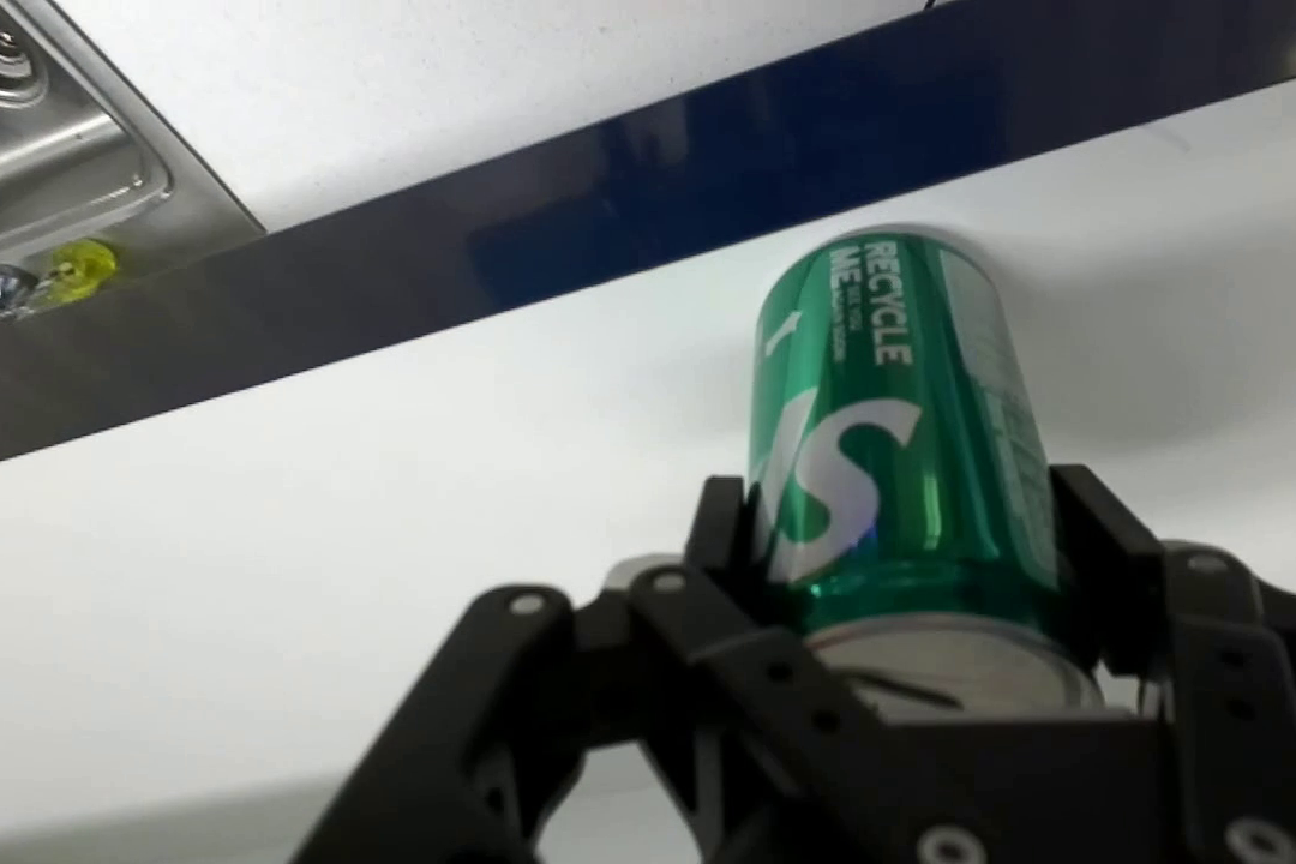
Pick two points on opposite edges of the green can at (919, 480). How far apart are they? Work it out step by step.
Actual size ~ 5.1 cm
Endpoints: (757, 516), (1042, 454)
Size in pixels = sqrt((1042 - 757)**2 + (516 - 454)**2) = 292 px
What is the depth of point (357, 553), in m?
0.28
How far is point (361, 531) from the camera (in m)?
0.27
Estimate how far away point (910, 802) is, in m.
0.07
